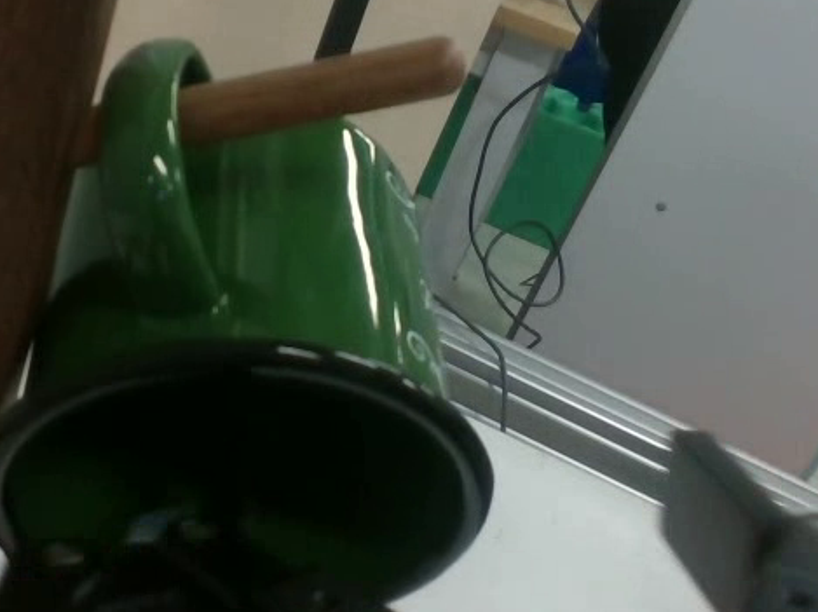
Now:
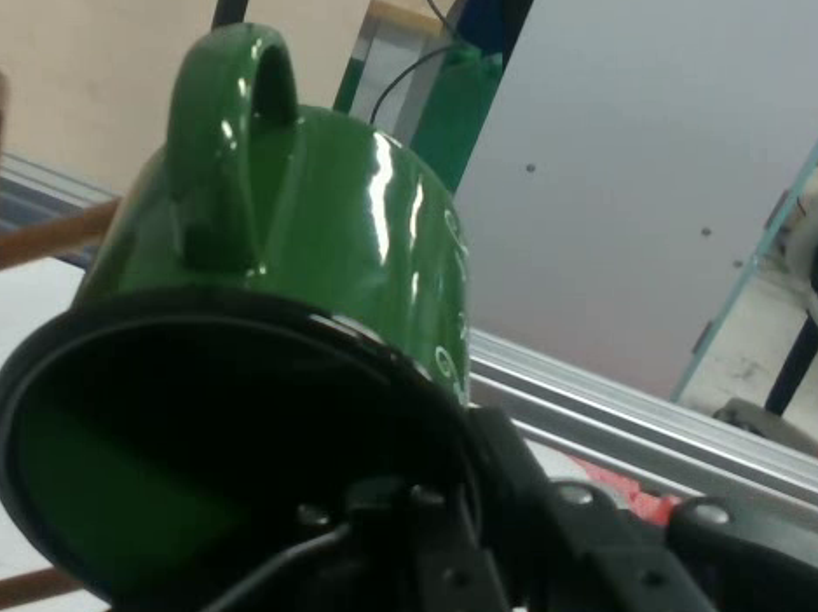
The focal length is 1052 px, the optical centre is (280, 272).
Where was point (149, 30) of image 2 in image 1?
[251, 24]
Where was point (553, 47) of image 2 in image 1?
[699, 73]
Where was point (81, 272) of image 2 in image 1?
hidden
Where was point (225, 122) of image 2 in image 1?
moved
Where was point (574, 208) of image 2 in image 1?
[707, 255]
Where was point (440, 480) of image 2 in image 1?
on the gripper
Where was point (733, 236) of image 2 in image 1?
out of view
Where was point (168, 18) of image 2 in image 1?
[273, 12]
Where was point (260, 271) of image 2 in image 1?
moved
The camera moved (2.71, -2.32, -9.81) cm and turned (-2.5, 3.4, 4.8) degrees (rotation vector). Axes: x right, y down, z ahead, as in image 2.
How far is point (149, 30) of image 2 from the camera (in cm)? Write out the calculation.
Match in image 1: (251, 24)
Lens distortion: small
Corrected for the turn = (251, 24) rotated by (2.5, -3.4, -4.8) degrees = (165, -20)
Shift in y = -20 - 30 = -50 px
Pixels from centre = -20 - 272 = -292 px
Depth = (focal length * move down - pixels from centre * move ahead) / shift = (1052 * (-2.32) - (-292) * (-9.81)) / (-50) = (-2440.64 - 2864.52) / (-50) = -5305.16 / (-50) = 106.1 cm
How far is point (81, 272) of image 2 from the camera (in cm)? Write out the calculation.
Match in image 1: hidden, so can't triangulate
Estimated depth: about 81.6 cm
